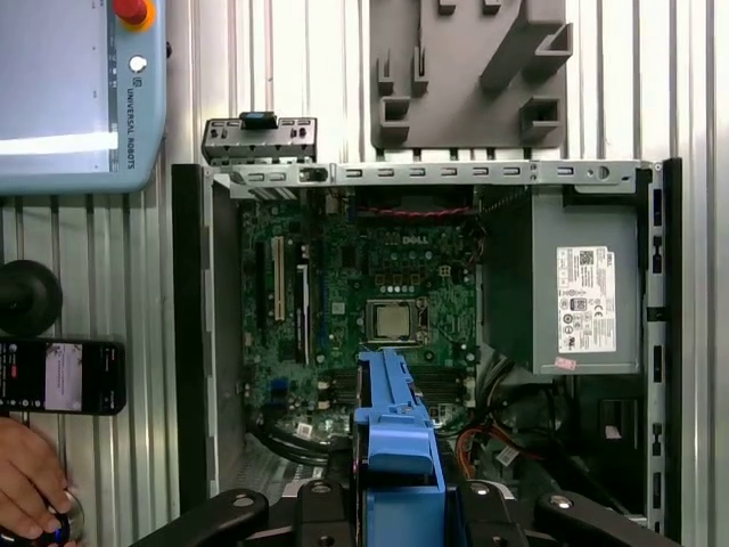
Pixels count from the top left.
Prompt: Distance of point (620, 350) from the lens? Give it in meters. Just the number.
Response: 0.328

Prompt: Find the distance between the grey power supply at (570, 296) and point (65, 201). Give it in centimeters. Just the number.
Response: 51.2

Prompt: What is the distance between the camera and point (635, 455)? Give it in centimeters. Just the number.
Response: 34.0

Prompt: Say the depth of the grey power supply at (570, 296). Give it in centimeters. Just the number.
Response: 32.8

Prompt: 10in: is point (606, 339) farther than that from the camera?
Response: Yes.

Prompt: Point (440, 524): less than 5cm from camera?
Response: No.

